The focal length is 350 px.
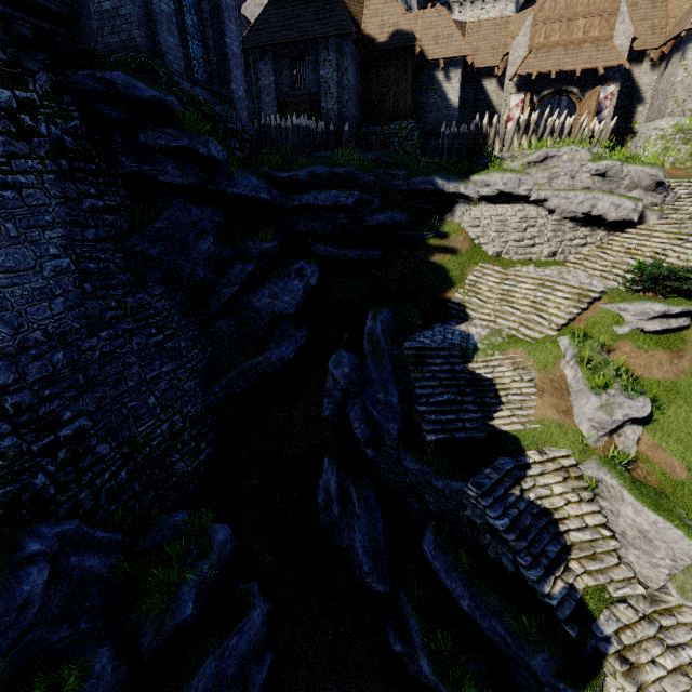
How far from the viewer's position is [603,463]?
10.8 meters

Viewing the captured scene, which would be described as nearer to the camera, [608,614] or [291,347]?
[608,614]

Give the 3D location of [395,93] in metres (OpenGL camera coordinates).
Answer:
(3.05, 15.68, -21.48)

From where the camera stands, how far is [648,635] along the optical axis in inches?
339

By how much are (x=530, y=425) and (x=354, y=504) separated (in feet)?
21.9

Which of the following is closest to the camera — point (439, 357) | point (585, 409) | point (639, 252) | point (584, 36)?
point (585, 409)

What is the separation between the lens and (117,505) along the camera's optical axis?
9.98 m

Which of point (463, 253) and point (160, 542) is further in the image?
point (463, 253)

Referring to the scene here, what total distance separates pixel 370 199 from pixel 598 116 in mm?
17370

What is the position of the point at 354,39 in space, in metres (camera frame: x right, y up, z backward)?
(0.42, 16.02, -18.08)

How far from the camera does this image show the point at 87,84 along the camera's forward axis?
8.70 meters

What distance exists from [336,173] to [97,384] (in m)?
12.1

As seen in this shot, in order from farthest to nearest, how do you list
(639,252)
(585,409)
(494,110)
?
(494,110)
(639,252)
(585,409)

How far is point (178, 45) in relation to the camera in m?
11.4

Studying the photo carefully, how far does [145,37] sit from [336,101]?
466 inches

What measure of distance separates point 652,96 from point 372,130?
18325 mm

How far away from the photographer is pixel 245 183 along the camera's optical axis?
12812 millimetres

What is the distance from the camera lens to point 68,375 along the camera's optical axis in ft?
29.5

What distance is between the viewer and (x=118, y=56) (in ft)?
33.9

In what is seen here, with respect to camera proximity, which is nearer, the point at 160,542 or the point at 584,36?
the point at 160,542

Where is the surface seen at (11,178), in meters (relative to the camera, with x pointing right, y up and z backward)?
(-7.51, 3.75, -7.77)

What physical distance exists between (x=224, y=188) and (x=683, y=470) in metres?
17.4

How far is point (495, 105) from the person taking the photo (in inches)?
989
